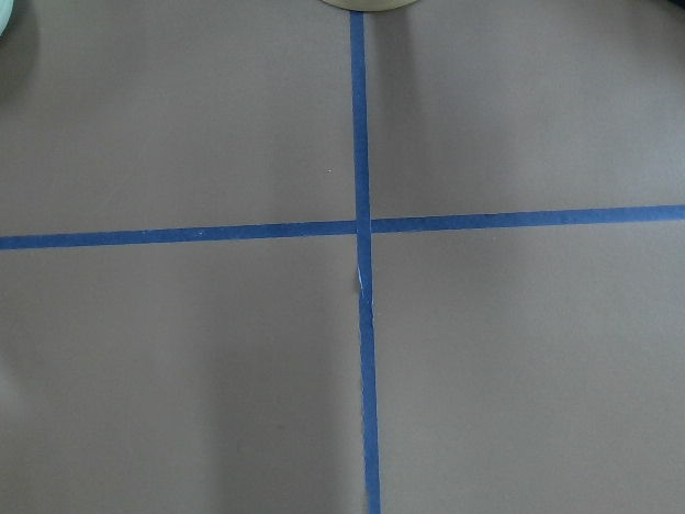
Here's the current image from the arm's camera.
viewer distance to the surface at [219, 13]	38 centimetres
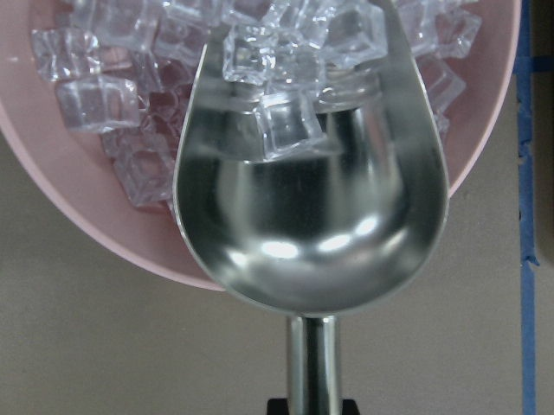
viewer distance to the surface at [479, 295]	27 centimetres
